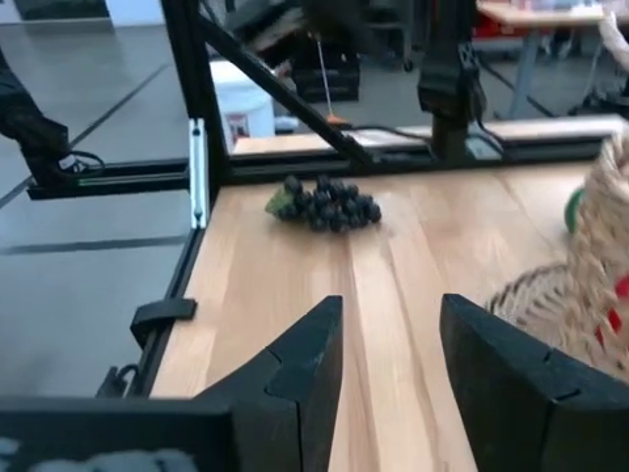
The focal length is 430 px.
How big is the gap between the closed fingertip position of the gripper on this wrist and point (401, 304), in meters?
0.322

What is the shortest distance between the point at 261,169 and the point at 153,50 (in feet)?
16.454

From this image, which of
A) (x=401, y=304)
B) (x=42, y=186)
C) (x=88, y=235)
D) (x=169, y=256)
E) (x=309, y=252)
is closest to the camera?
(x=401, y=304)

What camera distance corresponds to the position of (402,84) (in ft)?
11.798

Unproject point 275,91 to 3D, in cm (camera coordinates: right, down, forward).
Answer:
(-5.0, -19.3, 57.2)

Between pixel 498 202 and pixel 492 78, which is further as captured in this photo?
pixel 492 78

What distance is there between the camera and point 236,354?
387 mm

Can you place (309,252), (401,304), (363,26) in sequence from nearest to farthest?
(363,26) → (401,304) → (309,252)

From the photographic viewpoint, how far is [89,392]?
1345mm

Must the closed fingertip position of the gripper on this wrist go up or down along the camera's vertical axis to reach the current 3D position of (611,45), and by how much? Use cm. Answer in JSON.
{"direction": "up", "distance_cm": 15.6}

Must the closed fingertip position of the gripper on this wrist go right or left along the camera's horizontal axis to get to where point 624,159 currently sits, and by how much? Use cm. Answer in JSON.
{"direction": "right", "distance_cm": 18.3}

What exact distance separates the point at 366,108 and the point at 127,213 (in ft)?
6.073

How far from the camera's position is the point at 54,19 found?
5.560 m

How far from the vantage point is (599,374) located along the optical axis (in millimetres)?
61

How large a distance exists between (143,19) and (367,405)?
5.968m

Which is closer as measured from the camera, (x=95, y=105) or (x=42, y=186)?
(x=42, y=186)

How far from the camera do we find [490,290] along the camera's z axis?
422 millimetres

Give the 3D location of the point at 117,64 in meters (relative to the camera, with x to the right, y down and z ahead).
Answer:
(-1.990, -1.739, 4.478)

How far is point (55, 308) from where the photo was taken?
1674mm

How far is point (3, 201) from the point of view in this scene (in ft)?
7.810

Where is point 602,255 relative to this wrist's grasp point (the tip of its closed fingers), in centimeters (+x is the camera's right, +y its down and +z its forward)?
(14.2, -0.8, 11.7)

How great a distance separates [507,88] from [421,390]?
351.7 cm

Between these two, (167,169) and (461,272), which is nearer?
(461,272)

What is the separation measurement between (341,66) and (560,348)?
10.784 ft

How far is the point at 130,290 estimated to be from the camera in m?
1.719

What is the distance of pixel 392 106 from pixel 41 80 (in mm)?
3333

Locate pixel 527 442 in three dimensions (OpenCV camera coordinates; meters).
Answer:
(0.033, 0.032, 0.062)
